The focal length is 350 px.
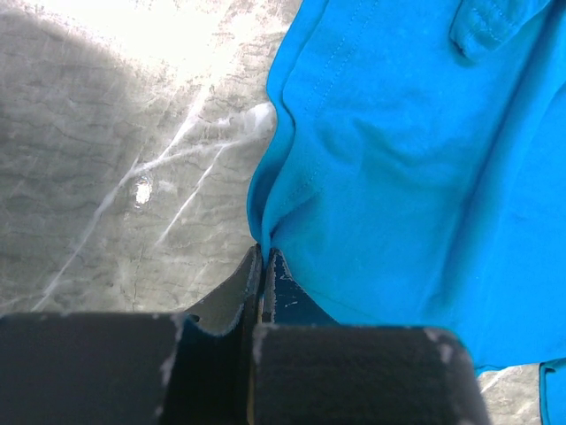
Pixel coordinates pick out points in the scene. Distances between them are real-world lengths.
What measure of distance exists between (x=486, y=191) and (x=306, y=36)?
5.07 inches

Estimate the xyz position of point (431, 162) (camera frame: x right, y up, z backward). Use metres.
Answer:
(0.081, 0.028, -0.186)

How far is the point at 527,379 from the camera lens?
265mm

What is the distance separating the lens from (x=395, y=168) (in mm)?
183

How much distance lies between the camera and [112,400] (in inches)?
1.15

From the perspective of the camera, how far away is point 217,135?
16.1 centimetres

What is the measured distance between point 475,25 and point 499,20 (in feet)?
0.04

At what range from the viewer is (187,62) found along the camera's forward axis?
149mm

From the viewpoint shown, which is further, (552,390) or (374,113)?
(552,390)

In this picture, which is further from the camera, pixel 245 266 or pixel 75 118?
pixel 75 118

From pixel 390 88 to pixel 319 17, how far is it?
0.05 metres

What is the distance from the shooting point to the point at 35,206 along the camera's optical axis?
0.15m

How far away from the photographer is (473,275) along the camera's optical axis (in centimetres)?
20.1

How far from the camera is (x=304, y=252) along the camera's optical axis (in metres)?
0.18

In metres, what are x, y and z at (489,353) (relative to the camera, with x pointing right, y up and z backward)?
(0.144, -0.096, -0.237)

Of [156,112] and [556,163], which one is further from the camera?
[556,163]

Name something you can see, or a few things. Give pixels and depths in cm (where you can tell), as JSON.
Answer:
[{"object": "hem", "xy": [263, 248]}, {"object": "shirt", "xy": [398, 168], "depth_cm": 18.3}]

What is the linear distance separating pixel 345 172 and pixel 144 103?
10.0 cm
